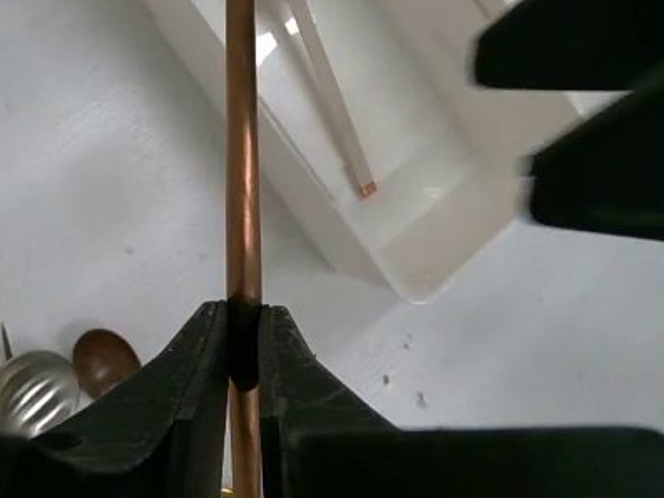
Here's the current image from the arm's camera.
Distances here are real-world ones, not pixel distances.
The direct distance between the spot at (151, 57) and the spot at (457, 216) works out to 8.0 inches.
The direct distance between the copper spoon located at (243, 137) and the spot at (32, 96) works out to 10.2 inches.
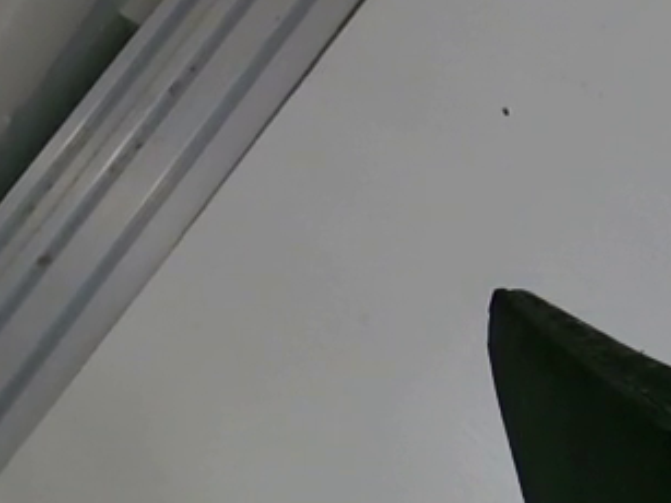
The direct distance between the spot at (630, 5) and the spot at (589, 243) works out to 5.6 inches.
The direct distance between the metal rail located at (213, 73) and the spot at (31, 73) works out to 4.4 inches.
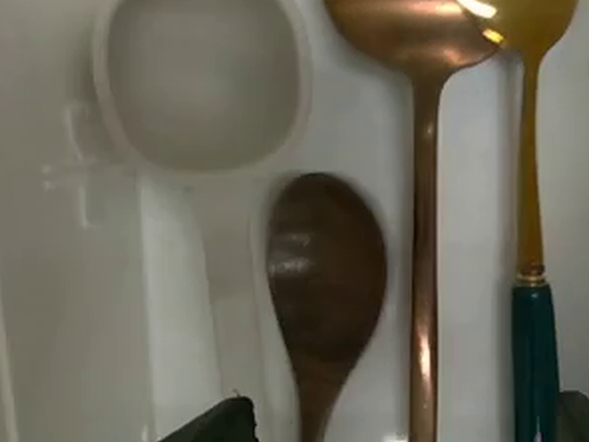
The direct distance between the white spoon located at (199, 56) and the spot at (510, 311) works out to 3.9 inches.
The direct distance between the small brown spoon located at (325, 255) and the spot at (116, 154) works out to 2.1 inches.
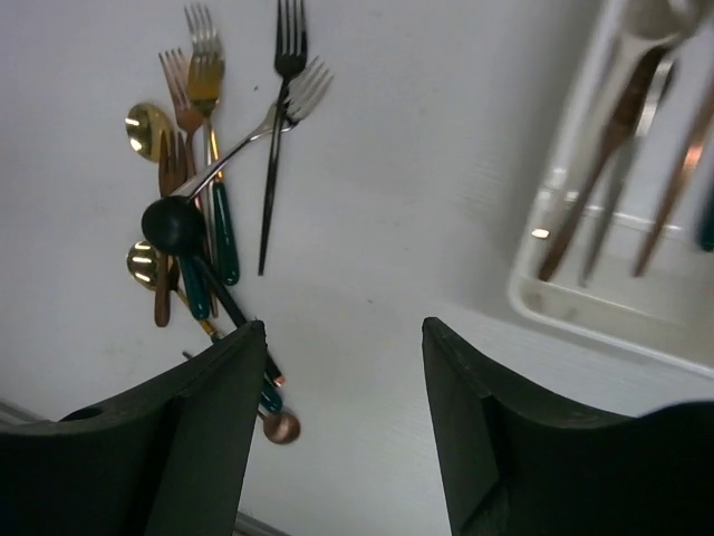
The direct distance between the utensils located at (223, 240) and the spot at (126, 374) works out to 6.3 inches.
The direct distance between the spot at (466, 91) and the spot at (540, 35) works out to 2.4 inches.
